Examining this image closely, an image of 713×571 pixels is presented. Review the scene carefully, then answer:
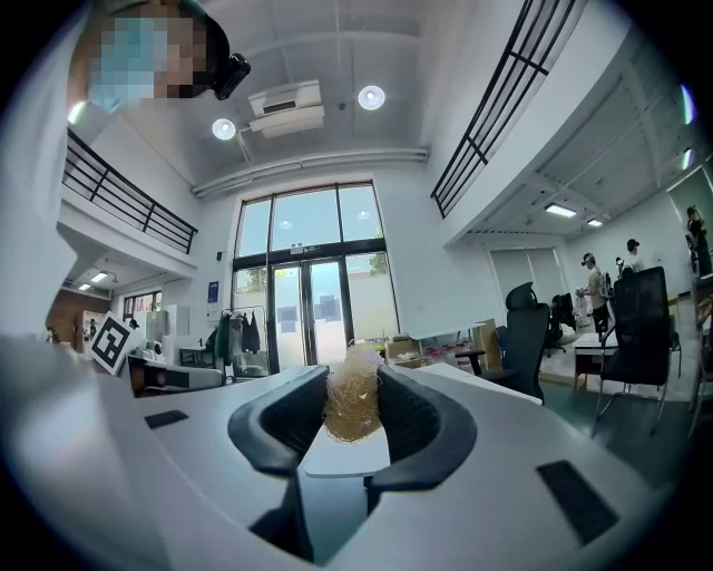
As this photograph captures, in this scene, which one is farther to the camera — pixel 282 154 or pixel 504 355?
pixel 282 154

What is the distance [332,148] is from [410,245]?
313.5 centimetres

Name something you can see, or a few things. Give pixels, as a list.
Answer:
- sponge (352, 403)

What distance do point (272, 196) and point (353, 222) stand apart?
2250 mm

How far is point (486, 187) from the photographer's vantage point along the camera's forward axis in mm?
1764

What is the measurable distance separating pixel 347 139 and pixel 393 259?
3481 millimetres

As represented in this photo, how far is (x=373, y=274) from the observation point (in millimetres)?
3388

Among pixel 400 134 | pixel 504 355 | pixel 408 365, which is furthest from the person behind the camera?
pixel 400 134

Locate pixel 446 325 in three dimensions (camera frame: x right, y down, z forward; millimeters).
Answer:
(1696, 802, 2813)

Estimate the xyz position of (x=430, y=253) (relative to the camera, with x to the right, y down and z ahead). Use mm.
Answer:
(1527, -555, 3154)

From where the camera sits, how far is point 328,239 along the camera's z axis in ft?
11.639

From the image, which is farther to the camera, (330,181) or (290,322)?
(330,181)

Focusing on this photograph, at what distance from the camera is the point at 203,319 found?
281.8 cm

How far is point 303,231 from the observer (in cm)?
360.8

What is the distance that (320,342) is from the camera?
3.055 metres

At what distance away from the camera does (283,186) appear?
365.0 cm

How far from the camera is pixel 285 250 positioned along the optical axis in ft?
11.224

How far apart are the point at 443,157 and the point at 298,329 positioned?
460.7 cm
